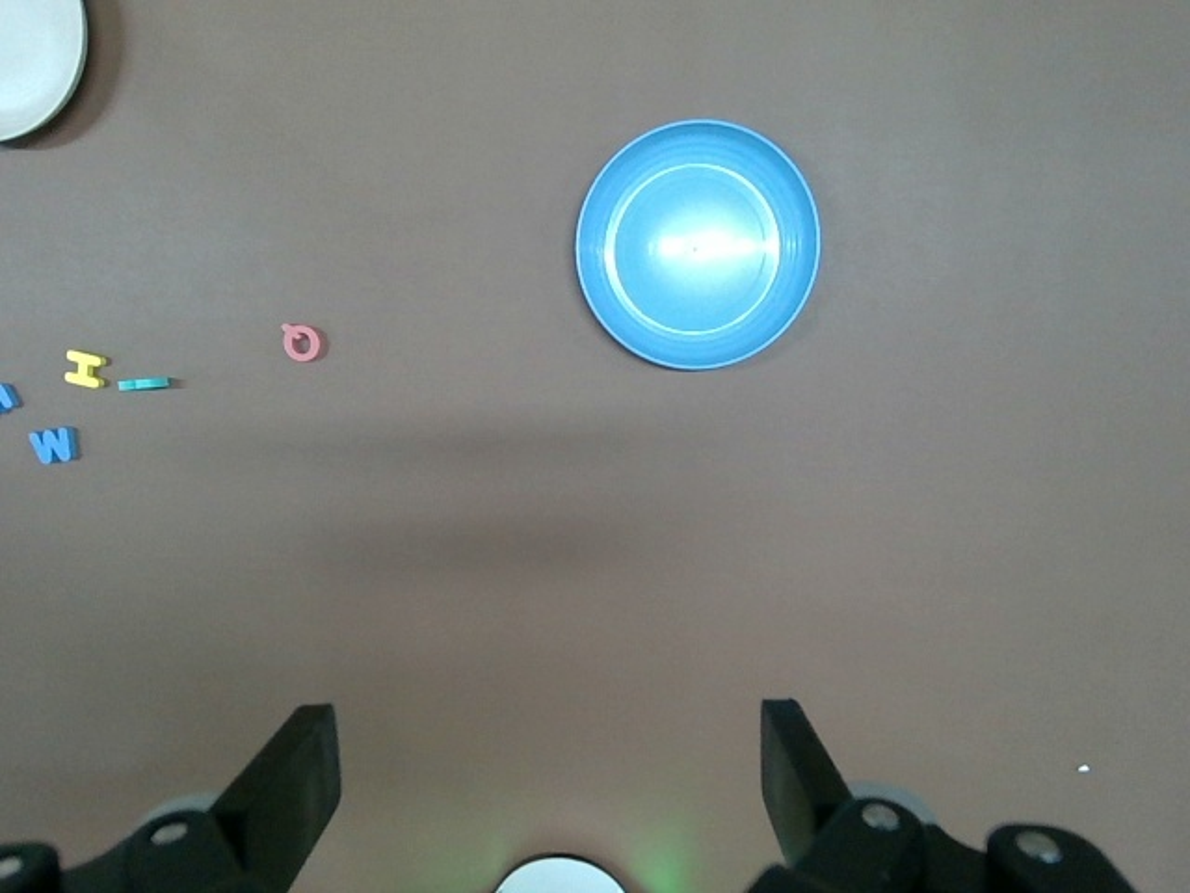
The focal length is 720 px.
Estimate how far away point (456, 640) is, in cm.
68.3
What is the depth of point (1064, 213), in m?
0.58
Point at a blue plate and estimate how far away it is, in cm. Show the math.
Position in the image: (696, 246)
Edges: (698, 121), (698, 369)
Size in pixels = 369 - 121 = 248 px
True size ≈ 19.7 cm
Depth = focal length · true size / size in pixels = 720 · 19.7 / 248 = 57.2 cm
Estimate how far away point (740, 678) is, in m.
0.67
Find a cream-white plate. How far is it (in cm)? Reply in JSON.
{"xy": [43, 32], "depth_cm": 60.0}
